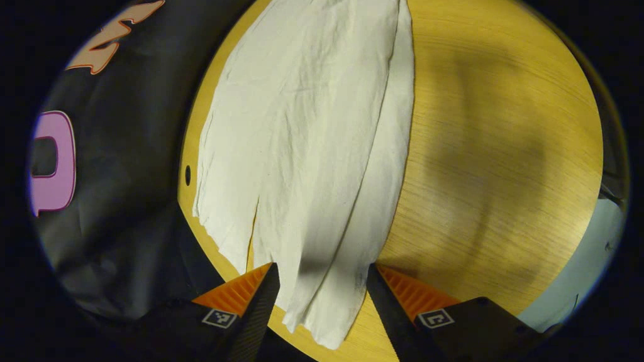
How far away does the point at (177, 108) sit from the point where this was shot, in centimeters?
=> 38.1
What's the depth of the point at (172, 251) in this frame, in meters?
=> 0.423
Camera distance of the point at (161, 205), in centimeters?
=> 41.8
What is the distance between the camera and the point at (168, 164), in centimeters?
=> 41.6
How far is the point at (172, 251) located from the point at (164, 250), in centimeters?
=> 2.8
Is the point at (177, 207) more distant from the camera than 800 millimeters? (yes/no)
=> No.
